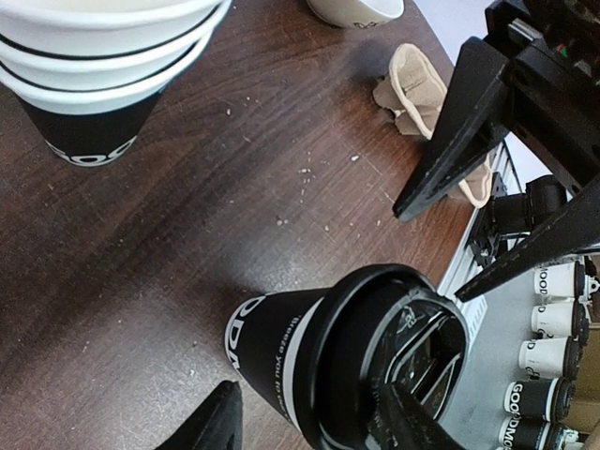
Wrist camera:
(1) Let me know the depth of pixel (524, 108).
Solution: 116mm
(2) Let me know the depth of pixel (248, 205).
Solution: 217mm
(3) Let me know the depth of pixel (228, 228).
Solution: 207mm
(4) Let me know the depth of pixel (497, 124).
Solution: 117mm
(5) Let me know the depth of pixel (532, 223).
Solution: 380mm
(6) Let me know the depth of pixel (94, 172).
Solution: 157mm
